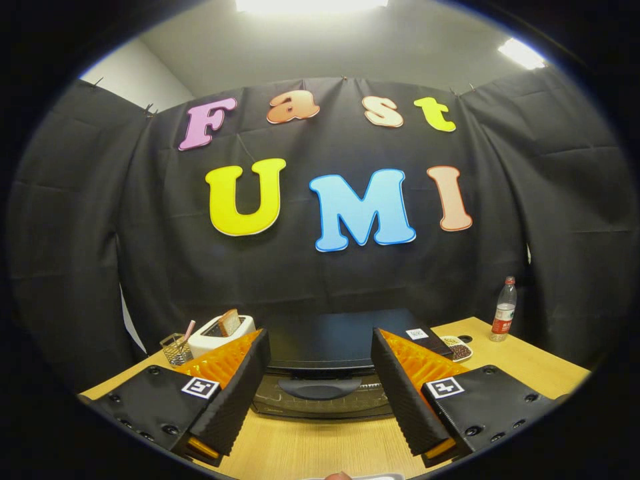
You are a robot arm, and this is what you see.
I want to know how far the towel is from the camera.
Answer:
This photo doesn't show any towel.
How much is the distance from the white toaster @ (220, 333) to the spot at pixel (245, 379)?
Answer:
Taking depth into account, the white toaster @ (220, 333) and the spot at pixel (245, 379) are 0.476 meters apart.
